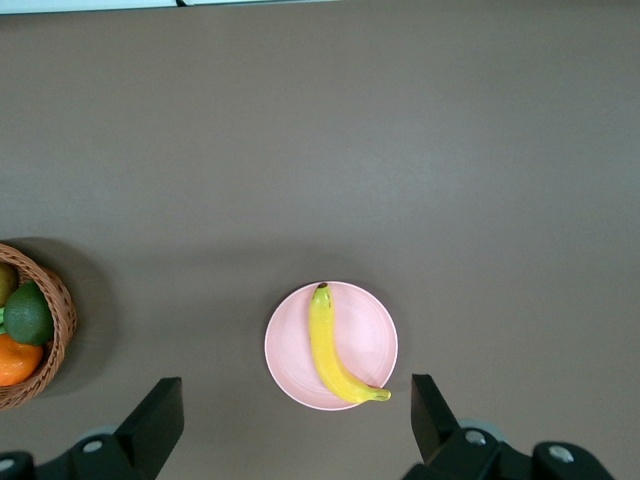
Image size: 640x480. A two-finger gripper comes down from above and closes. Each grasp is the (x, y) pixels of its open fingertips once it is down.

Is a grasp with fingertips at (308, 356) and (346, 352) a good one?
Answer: Yes

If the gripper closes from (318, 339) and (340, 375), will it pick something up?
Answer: No

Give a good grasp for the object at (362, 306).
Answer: [[305, 345], [343, 344]]

